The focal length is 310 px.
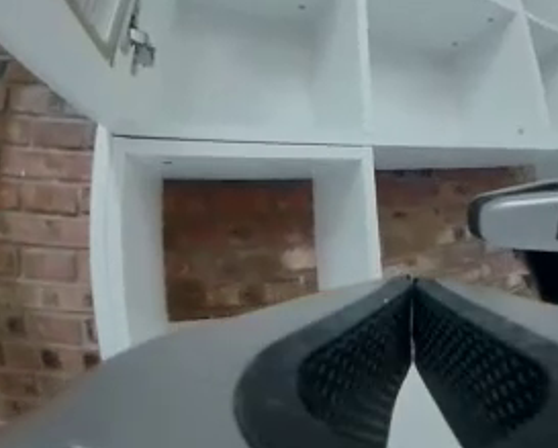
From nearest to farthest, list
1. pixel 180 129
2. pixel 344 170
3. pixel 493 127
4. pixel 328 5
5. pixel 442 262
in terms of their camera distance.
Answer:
pixel 180 129 < pixel 344 170 < pixel 328 5 < pixel 493 127 < pixel 442 262

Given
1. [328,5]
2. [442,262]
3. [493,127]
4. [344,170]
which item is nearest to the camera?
[344,170]

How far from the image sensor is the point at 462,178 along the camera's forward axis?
28.24 inches

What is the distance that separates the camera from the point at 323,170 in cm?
44.5

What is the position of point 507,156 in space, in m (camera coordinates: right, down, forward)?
(0.444, -0.114, 0.490)

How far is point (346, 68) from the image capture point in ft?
1.242

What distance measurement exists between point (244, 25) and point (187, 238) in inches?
16.22

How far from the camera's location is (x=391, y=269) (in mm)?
690

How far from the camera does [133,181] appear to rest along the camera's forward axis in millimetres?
360

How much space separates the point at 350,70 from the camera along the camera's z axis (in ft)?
1.200

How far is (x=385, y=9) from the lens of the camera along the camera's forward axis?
0.485 metres

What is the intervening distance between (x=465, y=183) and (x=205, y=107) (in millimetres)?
652

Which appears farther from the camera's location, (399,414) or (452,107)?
(452,107)

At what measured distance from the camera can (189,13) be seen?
521 millimetres

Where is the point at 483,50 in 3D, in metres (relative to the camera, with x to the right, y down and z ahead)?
(0.448, -0.388, 0.519)

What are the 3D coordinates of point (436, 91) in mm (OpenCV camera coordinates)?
(366, -314, 629)

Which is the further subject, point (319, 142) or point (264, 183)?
point (264, 183)

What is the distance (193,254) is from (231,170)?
23.2 cm

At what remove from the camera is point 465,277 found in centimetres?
72.7

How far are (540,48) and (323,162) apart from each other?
722 millimetres

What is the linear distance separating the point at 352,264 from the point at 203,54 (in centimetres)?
44.9

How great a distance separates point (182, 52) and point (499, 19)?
0.660 meters

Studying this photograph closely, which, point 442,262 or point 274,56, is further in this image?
point 442,262
